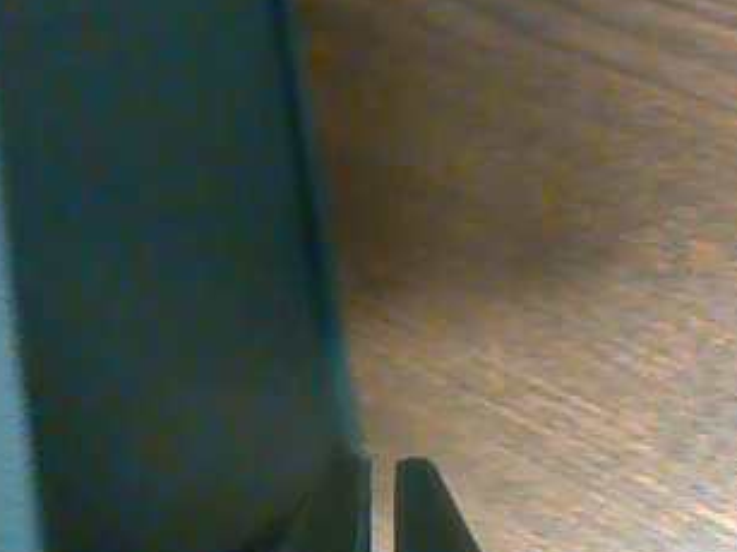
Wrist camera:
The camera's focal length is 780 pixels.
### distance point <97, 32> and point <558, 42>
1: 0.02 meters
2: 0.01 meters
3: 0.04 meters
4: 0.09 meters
4

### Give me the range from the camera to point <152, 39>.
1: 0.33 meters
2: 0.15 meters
2

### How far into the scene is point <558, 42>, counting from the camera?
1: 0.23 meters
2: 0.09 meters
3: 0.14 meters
3

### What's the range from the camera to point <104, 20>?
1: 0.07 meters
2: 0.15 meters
2

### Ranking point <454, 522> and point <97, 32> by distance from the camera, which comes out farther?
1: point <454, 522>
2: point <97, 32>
2

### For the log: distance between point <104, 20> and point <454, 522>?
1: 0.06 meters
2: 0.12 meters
2

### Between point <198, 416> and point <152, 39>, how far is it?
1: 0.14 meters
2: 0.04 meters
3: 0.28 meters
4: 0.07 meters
4

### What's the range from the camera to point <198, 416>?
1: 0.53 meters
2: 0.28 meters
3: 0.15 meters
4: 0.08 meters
3

